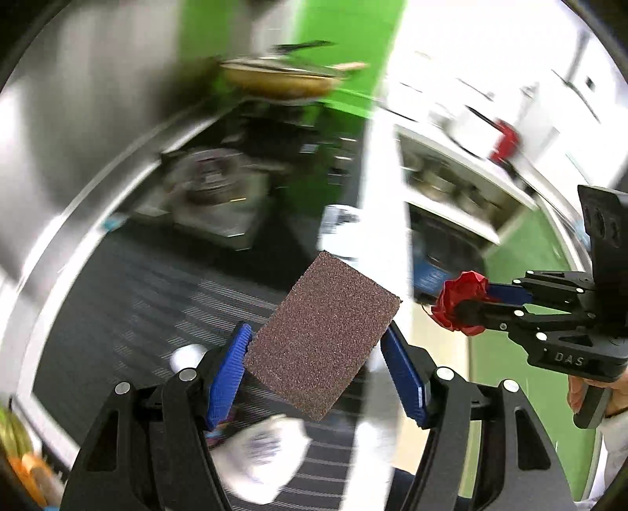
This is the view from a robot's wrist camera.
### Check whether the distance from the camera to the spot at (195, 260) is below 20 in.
Yes.

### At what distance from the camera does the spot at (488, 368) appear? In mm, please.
Approximately 923 mm.

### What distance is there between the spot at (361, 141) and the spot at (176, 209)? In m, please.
Approximately 0.492 m.

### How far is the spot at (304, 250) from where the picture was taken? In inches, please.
Approximately 12.9 in.

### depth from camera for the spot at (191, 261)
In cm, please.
Approximately 28.6 cm.

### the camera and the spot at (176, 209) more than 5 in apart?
Yes.

